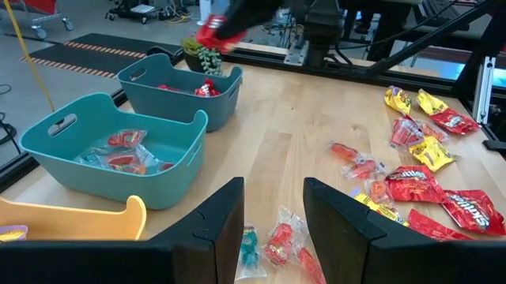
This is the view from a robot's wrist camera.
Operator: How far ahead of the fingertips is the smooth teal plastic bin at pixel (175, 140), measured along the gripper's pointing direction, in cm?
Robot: I'd say 28.5 centimeters.
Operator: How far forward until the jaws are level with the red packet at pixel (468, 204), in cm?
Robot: About 20.0 centimeters.
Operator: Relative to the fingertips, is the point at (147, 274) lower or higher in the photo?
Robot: The point at (147, 274) is lower in the photo.
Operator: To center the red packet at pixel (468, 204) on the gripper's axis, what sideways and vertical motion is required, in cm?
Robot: Translate 27.9 centimeters right and 13.9 centimeters down.
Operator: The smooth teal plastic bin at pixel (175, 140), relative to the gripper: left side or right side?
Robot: Left for the smooth teal plastic bin at pixel (175, 140).
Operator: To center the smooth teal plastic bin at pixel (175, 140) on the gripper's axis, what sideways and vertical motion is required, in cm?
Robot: To line the gripper up with the smooth teal plastic bin at pixel (175, 140) in its own frame, it should move 13.7 centimeters left and 7.7 centimeters down.
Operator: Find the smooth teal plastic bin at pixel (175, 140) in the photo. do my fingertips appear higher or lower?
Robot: In the photo, the fingertips appear lower than the smooth teal plastic bin at pixel (175, 140).
